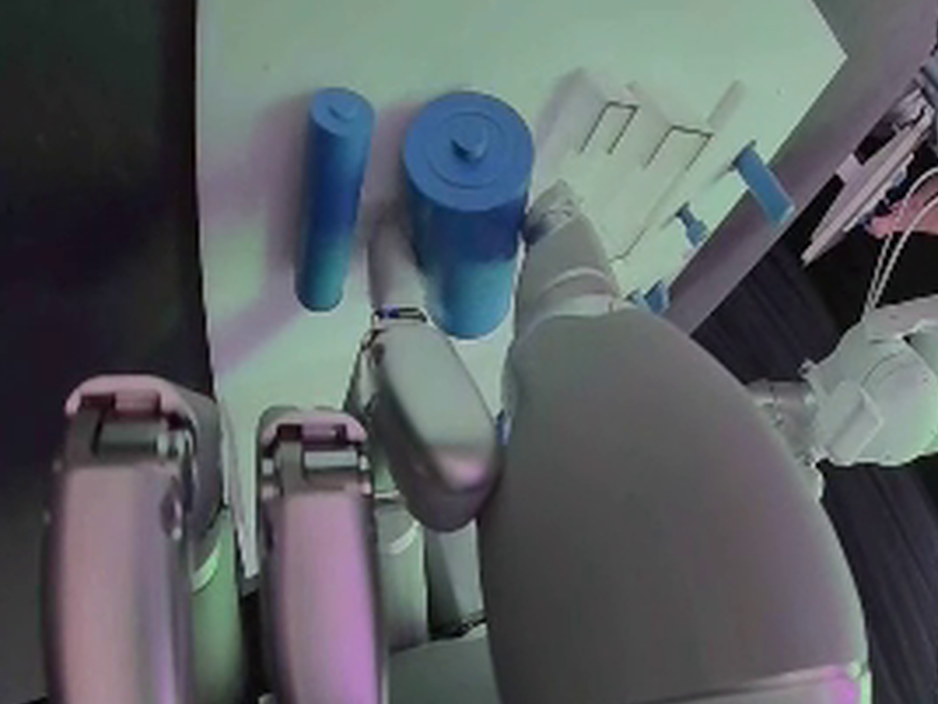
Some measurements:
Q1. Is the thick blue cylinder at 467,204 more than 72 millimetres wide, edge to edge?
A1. no

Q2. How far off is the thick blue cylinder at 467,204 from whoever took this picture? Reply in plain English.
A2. The z-distance from the camera to the thick blue cylinder at 467,204 is 10.8 centimetres.

